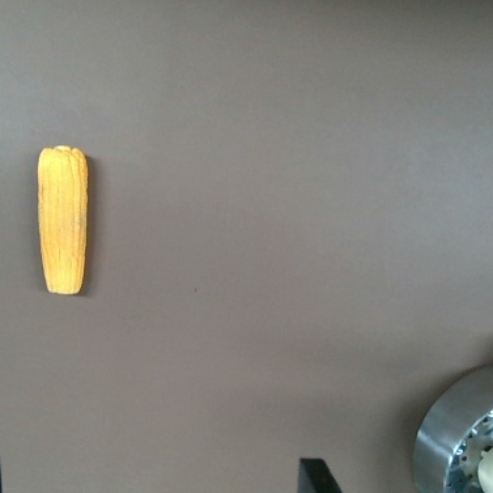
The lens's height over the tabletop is 0.57 m.
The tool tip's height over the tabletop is 0.42 m.
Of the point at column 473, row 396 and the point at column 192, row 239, the point at column 192, row 239 is lower.
